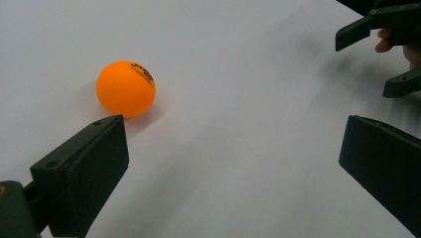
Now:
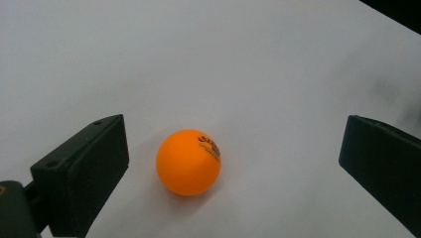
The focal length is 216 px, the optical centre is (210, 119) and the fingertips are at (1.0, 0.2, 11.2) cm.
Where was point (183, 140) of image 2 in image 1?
[117, 66]
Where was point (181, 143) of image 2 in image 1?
[115, 68]
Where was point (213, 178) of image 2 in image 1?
[147, 100]
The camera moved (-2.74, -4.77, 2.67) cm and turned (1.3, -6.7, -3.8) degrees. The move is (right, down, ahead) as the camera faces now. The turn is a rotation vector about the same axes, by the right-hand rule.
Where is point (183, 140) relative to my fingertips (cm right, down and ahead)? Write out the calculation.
In image 1: (117, 66)
Lens distortion: small
Corrected for the turn = (117, 66) rotated by (-1.3, 6.7, 3.8) degrees = (149, 68)
Disparity in y = 68 - 140 = -72 px
Pixels from centre = 68 - 119 = -51 px
Depth = (focal length * move down - pixels from centre * move ahead) / disparity = (216 * (-4.77) - (-51) * 2.67) / (-72) = (-1030.32 - (-136.17)) / (-72) = -894.15 / (-72) = 12.4 cm
Right of the camera = (x - centre x) * depth / focal length = (183 - 210) * 12.4 / 216 = -1.6 cm
Down from the camera = (y - centre y) * depth / focal length = (140 - 119) * 12.4 / 216 = 1.2 cm
Offset = (right, down, depth) - fingertips = (-1.6, 1.2, 12.4) - (1.0, 0.2, 11.2) = (-2.6, 1.0, 1.2) cm
Between the fingers? maybe
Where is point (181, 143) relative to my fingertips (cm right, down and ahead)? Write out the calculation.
In image 1: (115, 68)
Lens distortion: small
Corrected for the turn = (115, 68) rotated by (-1.3, 6.7, 3.8) degrees = (147, 70)
Disparity in y = 70 - 143 = -73 px
Pixels from centre = 70 - 119 = -49 px
Depth = (focal length * move down - pixels from centre * move ahead) / disparity = (216 * (-4.77) - (-49) * 2.67) / (-73) = (-1030.32 - (-130.83)) / (-73) = -899.49 / (-73) = 12.3 cm
Right of the camera = (x - centre x) * depth / focal length = (181 - 210) * 12.3 / 216 = -1.7 cm
Down from the camera = (y - centre y) * depth / focal length = (143 - 119) * 12.3 / 216 = 1.4 cm
Offset = (right, down, depth) - fingertips = (-1.7, 1.4, 12.3) - (1.0, 0.2, 11.2) = (-2.7, 1.2, 1.1) cm
Between the fingers? maybe
